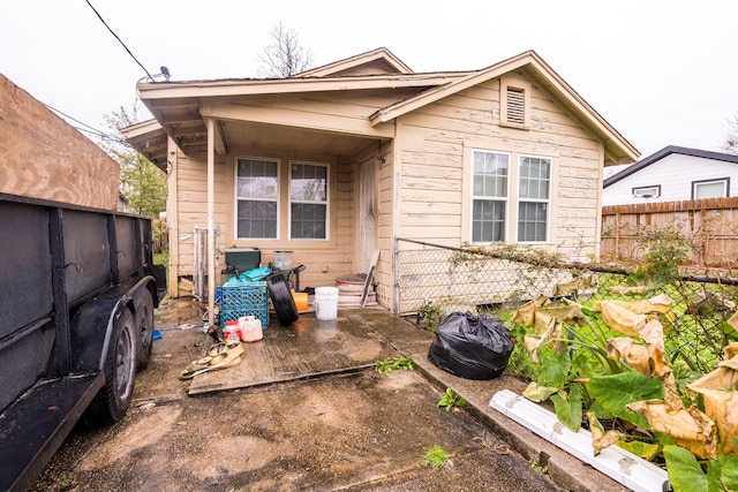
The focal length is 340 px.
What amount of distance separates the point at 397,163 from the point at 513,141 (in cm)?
221

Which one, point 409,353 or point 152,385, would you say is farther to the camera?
point 409,353

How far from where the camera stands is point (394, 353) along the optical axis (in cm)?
352

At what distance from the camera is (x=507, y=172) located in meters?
5.73

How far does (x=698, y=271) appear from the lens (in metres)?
2.52

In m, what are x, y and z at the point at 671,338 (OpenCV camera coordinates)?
(1.83, 0.56, 2.09)

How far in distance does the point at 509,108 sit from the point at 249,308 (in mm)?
5104

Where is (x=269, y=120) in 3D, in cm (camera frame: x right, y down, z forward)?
(-128, -161, 441)

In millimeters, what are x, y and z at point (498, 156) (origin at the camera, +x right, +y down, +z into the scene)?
(2143, -1486, 5695)

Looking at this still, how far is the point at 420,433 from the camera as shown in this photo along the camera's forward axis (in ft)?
7.27

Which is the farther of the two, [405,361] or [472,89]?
[472,89]

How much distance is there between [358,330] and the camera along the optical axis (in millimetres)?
4258

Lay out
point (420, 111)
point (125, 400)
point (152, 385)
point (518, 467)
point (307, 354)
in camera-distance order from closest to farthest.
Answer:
point (518, 467) → point (125, 400) → point (152, 385) → point (307, 354) → point (420, 111)

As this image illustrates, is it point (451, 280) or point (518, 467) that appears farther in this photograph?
point (451, 280)

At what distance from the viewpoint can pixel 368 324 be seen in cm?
450

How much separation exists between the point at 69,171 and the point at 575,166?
7.01 m

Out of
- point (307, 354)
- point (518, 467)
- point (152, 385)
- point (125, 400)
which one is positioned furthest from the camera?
point (307, 354)

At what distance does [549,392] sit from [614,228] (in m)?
1.99

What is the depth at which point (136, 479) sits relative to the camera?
5.82 feet

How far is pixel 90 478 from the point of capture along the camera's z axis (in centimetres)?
177

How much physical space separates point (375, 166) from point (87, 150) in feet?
12.8

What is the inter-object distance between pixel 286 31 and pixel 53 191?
55.7 ft

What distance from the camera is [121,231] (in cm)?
288
